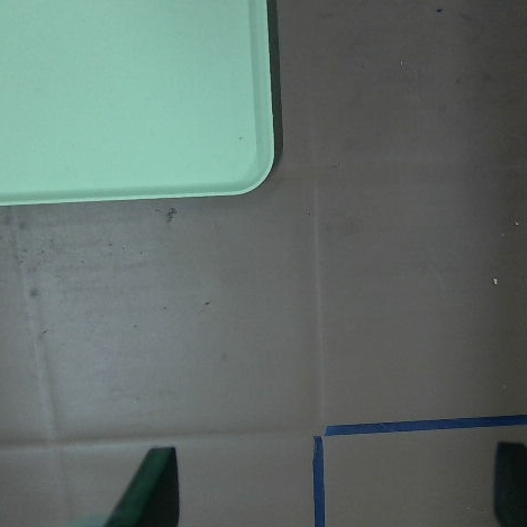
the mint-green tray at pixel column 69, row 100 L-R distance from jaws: left 191 millimetres
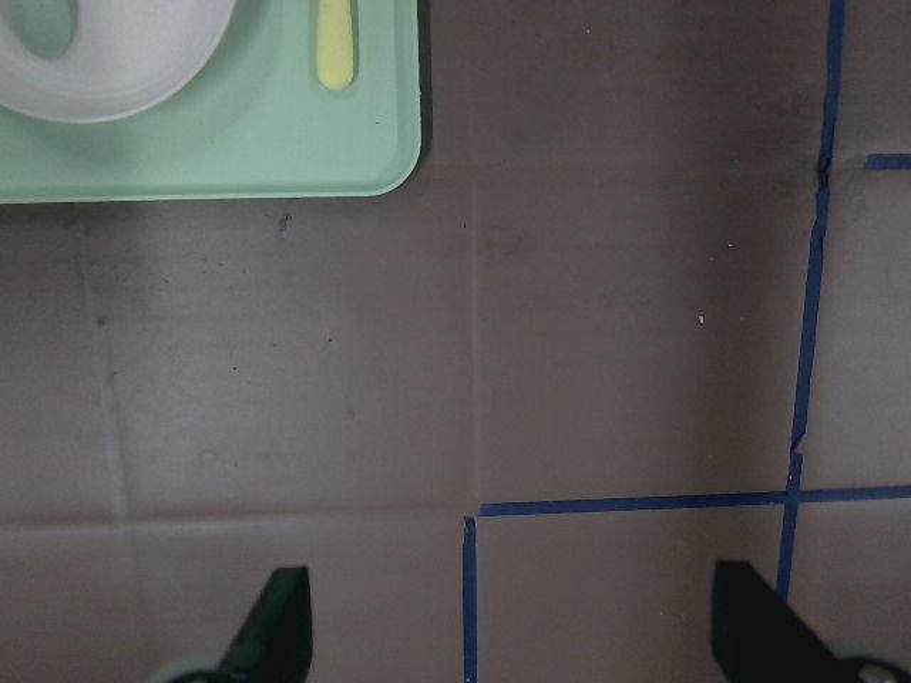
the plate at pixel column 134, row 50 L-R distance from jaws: left 208 millimetres
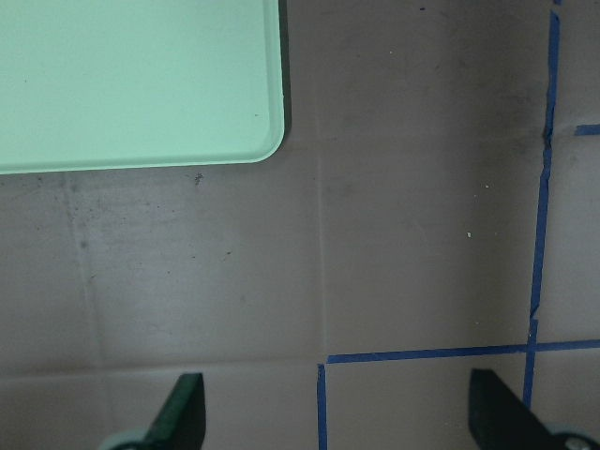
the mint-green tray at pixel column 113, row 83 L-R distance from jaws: left 191 millimetres
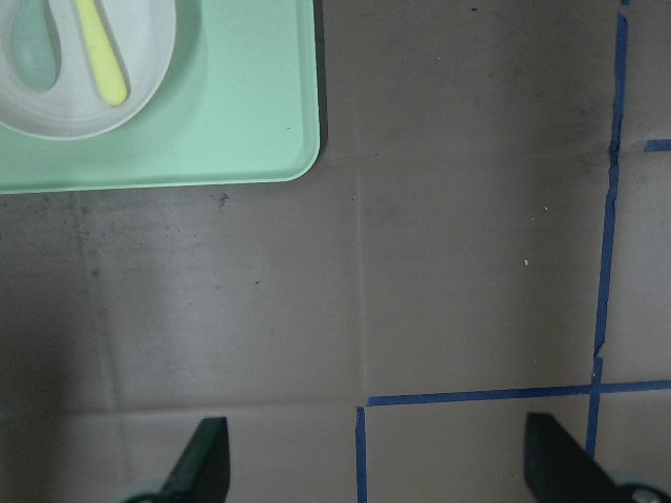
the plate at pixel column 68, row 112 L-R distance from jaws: left 243 millimetres
